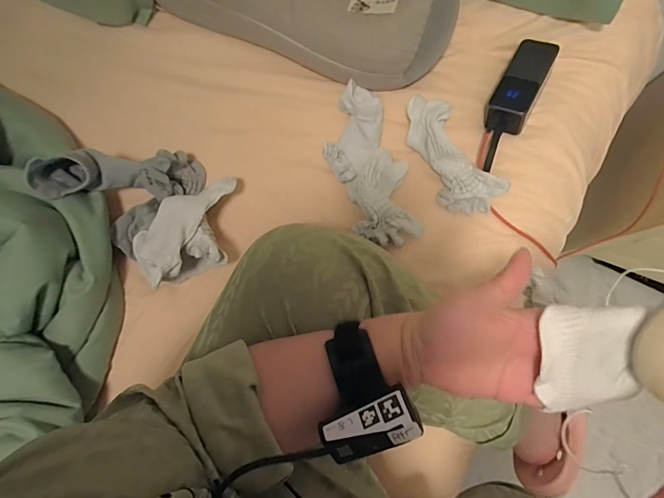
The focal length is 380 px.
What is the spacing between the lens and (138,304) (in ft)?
1.735

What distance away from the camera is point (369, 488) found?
1.286 feet

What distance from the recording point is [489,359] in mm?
280

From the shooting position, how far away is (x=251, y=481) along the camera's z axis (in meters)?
0.303

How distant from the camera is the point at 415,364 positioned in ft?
0.944

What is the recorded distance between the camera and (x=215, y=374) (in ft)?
0.964

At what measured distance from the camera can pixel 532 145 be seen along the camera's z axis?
1.807 feet

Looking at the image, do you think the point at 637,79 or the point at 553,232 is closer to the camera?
the point at 553,232

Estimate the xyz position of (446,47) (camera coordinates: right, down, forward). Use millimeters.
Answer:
(173, -305, 571)

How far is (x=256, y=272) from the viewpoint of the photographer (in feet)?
1.210

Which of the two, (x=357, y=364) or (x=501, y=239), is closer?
(x=357, y=364)

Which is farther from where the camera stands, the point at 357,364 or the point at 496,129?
the point at 496,129

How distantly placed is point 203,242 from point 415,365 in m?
0.319

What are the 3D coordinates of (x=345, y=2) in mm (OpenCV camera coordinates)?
(19, -333, 510)

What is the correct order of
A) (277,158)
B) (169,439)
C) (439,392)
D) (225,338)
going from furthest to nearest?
(277,158) → (439,392) → (225,338) → (169,439)

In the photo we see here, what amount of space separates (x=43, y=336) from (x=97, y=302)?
0.247 ft

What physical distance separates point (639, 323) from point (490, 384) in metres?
0.104

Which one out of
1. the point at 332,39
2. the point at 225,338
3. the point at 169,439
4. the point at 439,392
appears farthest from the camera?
the point at 332,39

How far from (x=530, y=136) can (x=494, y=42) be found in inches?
6.40

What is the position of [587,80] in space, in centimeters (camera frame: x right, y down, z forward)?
(38.6, -25.5, 57.1)

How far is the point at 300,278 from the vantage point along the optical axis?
1.170 ft

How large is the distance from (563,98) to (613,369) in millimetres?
454

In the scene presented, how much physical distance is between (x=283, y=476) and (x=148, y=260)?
308 millimetres
